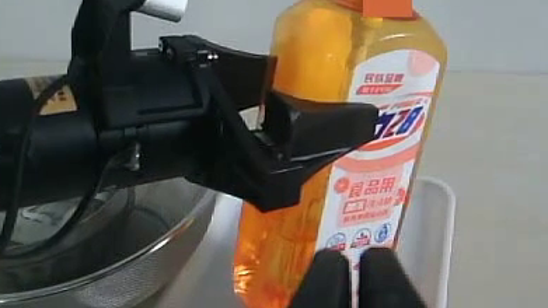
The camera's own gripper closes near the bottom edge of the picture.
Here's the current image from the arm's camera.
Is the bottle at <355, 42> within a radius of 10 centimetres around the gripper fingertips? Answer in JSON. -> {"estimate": false}
